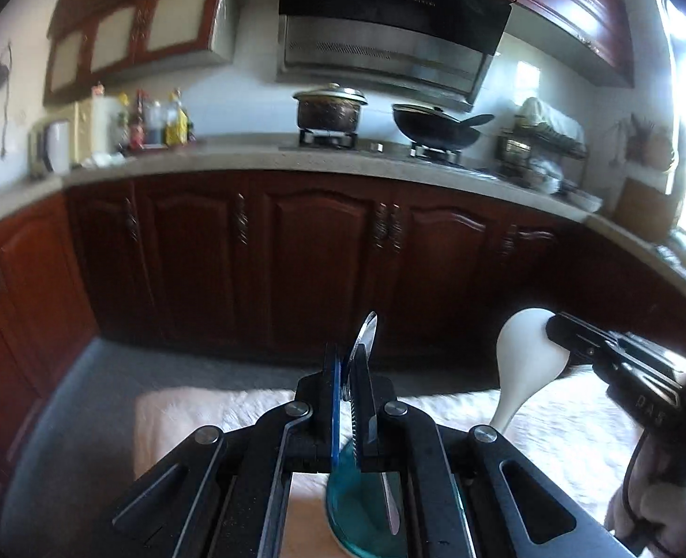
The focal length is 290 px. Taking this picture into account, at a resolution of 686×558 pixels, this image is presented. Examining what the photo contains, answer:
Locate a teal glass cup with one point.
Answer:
[361, 512]

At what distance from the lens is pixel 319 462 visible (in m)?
0.070

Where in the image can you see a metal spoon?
[366,335]

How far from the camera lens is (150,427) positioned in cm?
26.2

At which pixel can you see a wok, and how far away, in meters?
(435, 126), 0.831 meters

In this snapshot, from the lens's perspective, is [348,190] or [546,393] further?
[348,190]

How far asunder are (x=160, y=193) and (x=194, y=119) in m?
0.626

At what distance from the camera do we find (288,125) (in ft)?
3.789

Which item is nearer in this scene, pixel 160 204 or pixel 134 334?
pixel 160 204

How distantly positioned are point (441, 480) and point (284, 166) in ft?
2.514

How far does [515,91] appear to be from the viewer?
3.373 feet

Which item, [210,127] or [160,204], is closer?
[160,204]

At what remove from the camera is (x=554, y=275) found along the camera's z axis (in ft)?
3.051

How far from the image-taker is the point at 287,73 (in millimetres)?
999

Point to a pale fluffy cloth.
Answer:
(205, 415)

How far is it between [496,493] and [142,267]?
109.1cm

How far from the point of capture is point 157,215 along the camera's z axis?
760mm

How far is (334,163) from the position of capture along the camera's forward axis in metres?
0.716

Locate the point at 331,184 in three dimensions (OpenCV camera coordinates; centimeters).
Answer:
(-3.2, -25.8, 75.8)

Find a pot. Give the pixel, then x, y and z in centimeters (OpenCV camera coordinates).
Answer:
[329, 107], at (-4.2, -54.1, 79.5)

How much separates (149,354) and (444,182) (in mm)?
1310

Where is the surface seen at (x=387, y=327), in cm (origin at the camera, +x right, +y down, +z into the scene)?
(15.6, 17.3, 100.7)

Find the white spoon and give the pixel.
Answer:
(523, 353)
